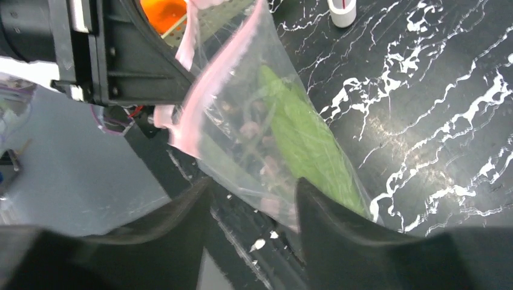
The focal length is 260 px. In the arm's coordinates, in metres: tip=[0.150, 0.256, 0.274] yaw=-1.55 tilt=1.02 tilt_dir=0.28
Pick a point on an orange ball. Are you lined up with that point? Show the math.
Orange ball: at (163, 12)
Going straight down, the gripper lands at: (319, 176)
Gap right in the image ~ -0.203 m
Gap up in the image ~ 0.241 m
Image right, in the arm's axes = (cos(yaw), sin(yaw)) = (cos(-1.55), sin(-1.55)) = (0.021, -1.000)
Image up, in the arm's axes = (-sin(yaw), cos(yaw)) = (1.000, 0.021)
Move = gap right * image right + gap up * image up = -0.203 * (0.021, -1.000) + 0.241 * (1.000, 0.021) = (0.237, 0.208) m
New position = tip + move = (0.150, 0.256) + (0.237, 0.208) = (0.387, 0.464) m
Length of the move = sqrt(0.237**2 + 0.208**2) = 0.315 m
Lined up (within 0.02 m)? 0.315 >= 0.02, so no
